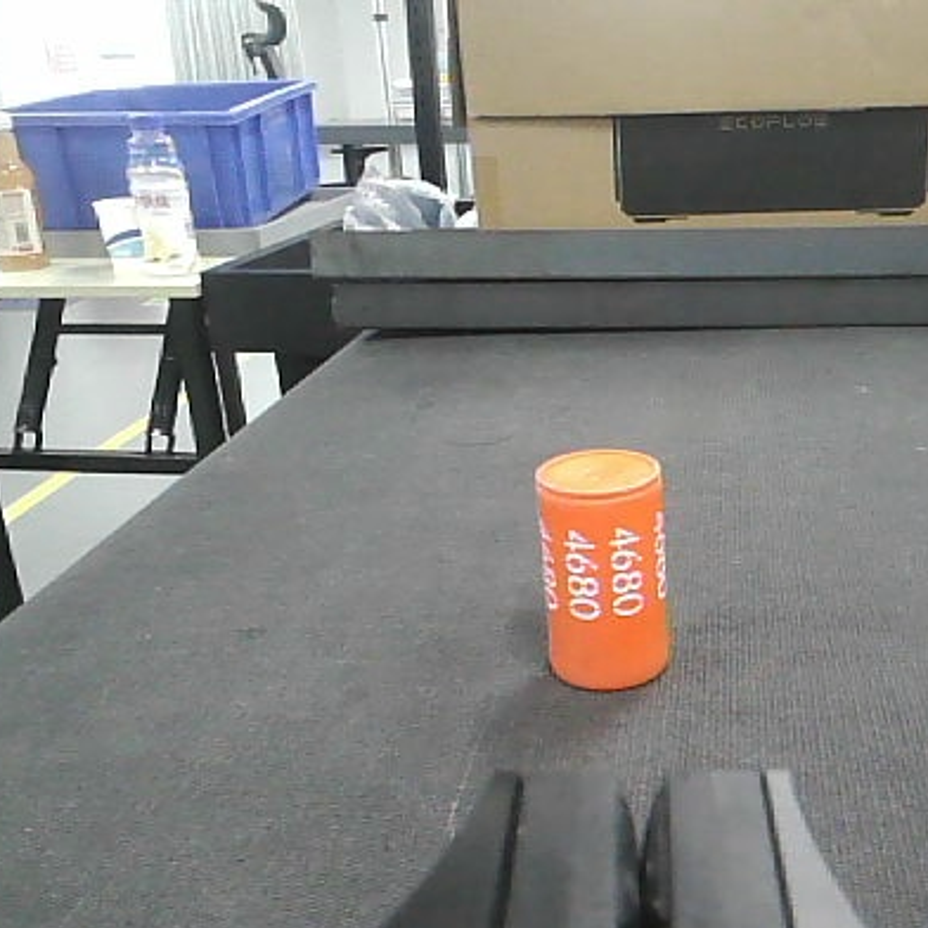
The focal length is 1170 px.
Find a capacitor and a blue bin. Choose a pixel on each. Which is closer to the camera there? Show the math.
Capacitor: at (602, 571), depth ≈ 41.1 cm
Blue bin: at (249, 166), depth ≈ 153.7 cm
Comparison: 41.1 < 153.7
Closer to the camera: capacitor
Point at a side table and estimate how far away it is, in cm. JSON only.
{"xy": [34, 278], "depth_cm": 144.5}
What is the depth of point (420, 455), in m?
0.68
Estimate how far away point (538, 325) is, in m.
0.93
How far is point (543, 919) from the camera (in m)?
0.09
